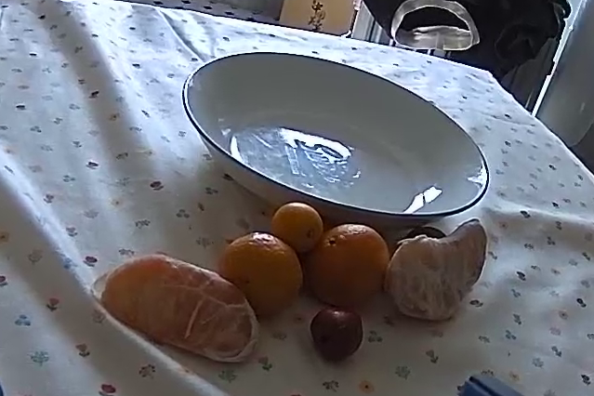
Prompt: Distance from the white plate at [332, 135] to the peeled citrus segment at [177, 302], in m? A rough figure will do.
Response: About 0.23 meters.

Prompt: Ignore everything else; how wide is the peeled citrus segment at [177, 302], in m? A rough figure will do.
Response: About 0.04 meters.

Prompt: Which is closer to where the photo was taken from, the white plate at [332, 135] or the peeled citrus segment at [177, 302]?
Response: The peeled citrus segment.

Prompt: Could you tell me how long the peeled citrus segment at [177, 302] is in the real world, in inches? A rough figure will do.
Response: About 3 inches.

